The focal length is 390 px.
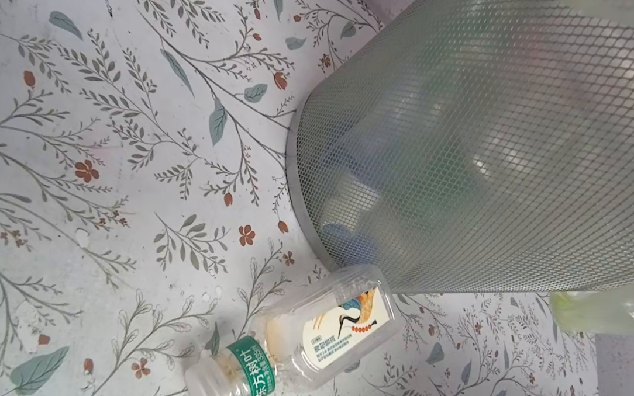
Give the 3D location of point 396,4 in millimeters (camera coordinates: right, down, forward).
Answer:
(98, -235, 565)

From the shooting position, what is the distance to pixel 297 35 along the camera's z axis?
1.371 feet

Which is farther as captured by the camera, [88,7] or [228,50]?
[228,50]

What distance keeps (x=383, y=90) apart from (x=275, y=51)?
5.81 inches

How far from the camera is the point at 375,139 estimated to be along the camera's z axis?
0.29 m

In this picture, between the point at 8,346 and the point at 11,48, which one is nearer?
the point at 8,346

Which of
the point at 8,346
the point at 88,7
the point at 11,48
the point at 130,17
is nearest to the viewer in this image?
the point at 8,346

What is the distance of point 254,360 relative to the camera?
0.810 ft

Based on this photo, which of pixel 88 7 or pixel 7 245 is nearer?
pixel 7 245

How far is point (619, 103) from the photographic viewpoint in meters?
0.18

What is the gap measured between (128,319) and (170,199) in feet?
0.28

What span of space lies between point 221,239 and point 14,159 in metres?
0.14

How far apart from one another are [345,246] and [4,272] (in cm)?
24.0

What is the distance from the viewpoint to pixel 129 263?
248mm

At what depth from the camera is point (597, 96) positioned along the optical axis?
0.619ft

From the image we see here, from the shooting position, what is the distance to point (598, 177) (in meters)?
0.20

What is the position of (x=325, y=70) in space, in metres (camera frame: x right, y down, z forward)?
(0.004, -0.123, 0.435)

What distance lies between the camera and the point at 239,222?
315mm

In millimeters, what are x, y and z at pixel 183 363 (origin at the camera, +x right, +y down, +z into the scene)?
(-94, 108, 255)

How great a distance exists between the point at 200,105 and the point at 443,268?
220mm

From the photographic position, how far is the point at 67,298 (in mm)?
218

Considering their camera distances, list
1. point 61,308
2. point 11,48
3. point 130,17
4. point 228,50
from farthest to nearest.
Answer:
point 228,50 → point 130,17 → point 11,48 → point 61,308

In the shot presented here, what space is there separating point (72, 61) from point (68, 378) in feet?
0.64
